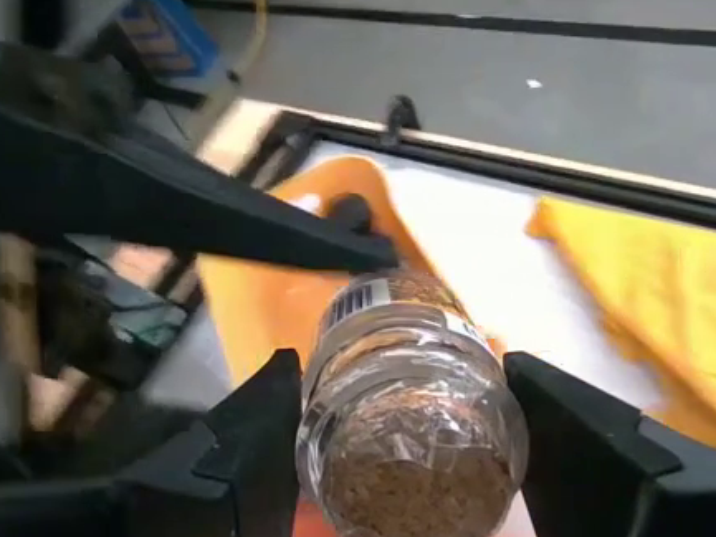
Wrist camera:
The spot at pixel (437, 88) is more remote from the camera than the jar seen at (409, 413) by 1.902 metres.
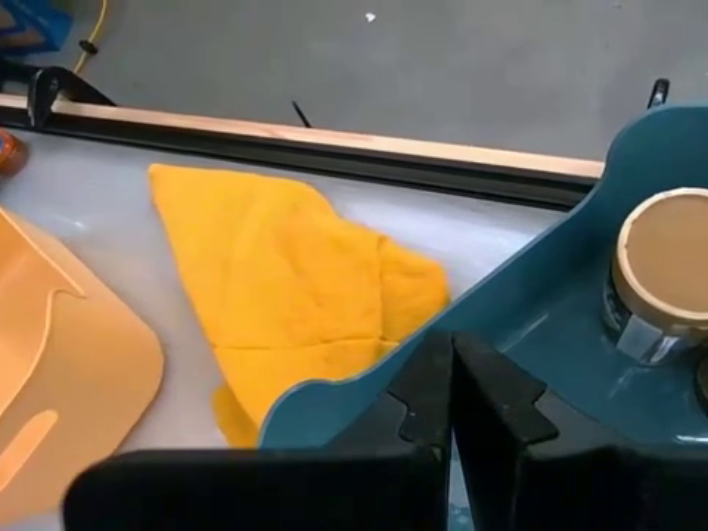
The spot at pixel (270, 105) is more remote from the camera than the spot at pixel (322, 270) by 1.379 metres.
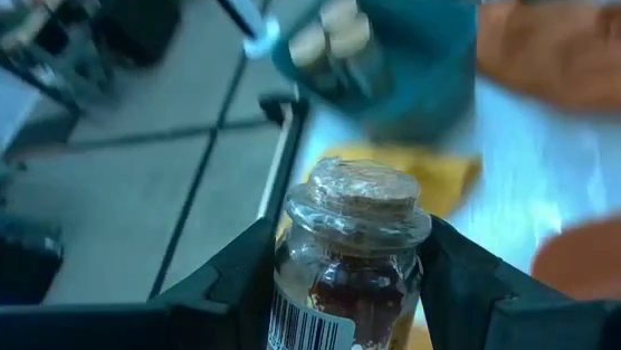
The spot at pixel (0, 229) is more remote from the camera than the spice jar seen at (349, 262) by 2.343 metres.
